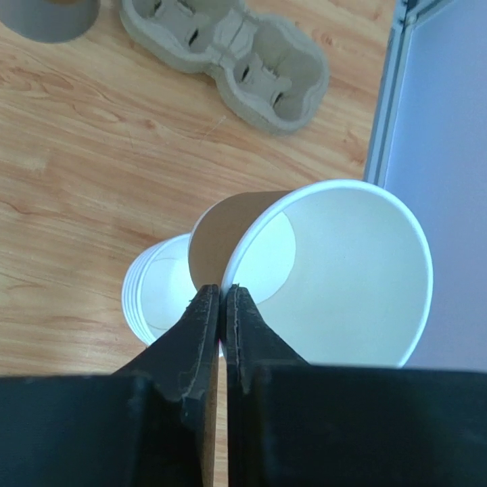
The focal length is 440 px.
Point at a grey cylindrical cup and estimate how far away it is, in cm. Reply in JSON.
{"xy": [51, 21], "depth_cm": 38.0}
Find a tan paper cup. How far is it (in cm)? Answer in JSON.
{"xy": [321, 245], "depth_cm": 19.7}
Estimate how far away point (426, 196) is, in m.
0.522
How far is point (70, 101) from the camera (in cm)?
41.5
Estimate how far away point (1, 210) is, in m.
0.388
